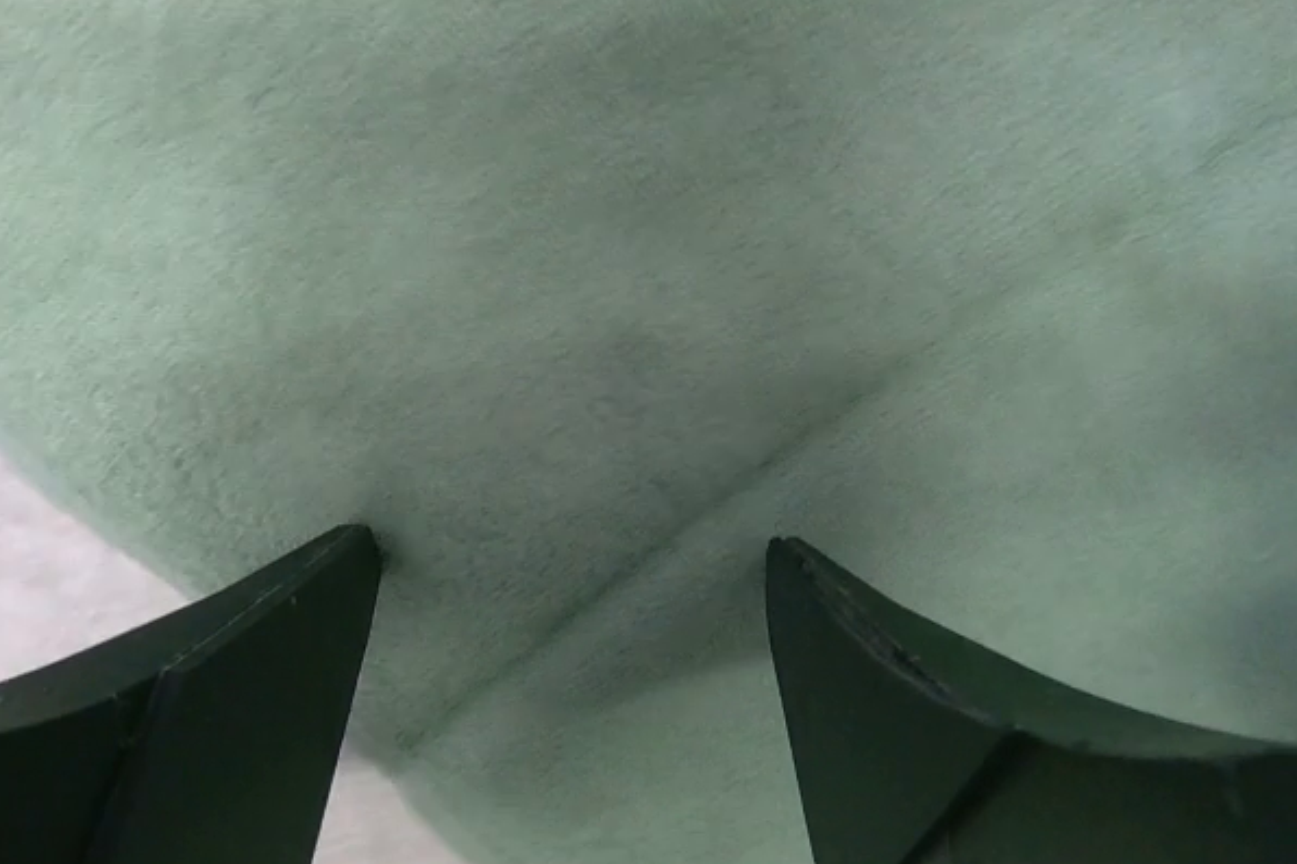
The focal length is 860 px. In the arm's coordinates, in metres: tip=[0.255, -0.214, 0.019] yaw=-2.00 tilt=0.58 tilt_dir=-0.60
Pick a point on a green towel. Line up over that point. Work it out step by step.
Green towel: at (588, 257)
Going straight down, the gripper lands at: (565, 538)
Offset right in the picture ≈ 0.005 m
Offset up in the picture ≈ 0.050 m
Picture right, in the arm's axes = (cos(yaw), sin(yaw)) = (cos(-2.00), sin(-2.00)) = (-0.416, -0.909)
Picture up, in the arm's axes = (-sin(yaw), cos(yaw)) = (0.909, -0.416)
Move = offset right · picture right + offset up · picture up = 0.005 · (-0.416, -0.909) + 0.050 · (0.909, -0.416) = (0.043, -0.025) m
Goal = tip + move = (0.255, -0.214) + (0.043, -0.025) = (0.298, -0.239) m
Distance to move = √(0.043² + (-0.025)²) = 0.050 m
Lined up before moving (within 0.02 m)? 0.050 ≥ 0.02, so no
